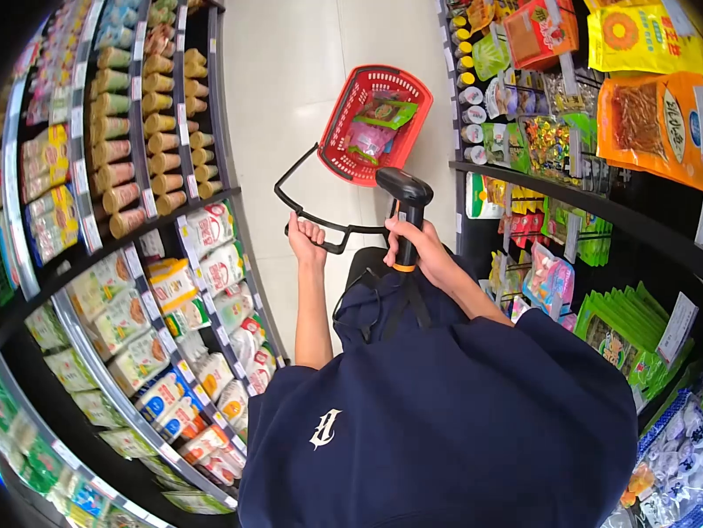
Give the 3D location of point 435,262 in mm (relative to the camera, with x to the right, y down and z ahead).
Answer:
(125, -4, 390)

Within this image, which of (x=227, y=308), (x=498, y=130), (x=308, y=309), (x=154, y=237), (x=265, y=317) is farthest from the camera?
(x=265, y=317)

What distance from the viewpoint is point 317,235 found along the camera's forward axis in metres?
0.605

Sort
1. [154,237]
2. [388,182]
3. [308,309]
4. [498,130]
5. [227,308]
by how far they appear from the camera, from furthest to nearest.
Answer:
[227,308], [154,237], [498,130], [308,309], [388,182]

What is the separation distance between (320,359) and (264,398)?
0.426 feet

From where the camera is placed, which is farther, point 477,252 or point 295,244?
point 477,252

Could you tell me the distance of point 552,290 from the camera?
0.571 meters

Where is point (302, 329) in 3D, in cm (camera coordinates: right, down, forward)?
(-9.5, 12.4, 50.8)

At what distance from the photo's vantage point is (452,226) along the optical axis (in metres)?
1.266

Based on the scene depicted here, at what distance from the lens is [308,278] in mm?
546

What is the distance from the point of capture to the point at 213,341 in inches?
43.71

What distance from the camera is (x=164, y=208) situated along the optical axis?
2.806 ft

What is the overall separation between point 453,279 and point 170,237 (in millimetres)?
1026

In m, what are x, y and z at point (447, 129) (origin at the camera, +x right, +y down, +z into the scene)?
(0.457, -0.672, 1.161)

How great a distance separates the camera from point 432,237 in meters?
0.395

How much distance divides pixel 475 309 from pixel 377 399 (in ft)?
0.700

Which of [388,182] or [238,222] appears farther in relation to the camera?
[238,222]

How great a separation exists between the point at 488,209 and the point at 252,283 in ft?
4.240

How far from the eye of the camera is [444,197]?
49.79 inches

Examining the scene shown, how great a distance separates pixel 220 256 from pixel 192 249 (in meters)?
0.246

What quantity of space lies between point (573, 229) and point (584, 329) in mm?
217

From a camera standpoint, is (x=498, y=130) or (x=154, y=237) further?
(x=154, y=237)

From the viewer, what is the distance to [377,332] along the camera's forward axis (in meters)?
0.474
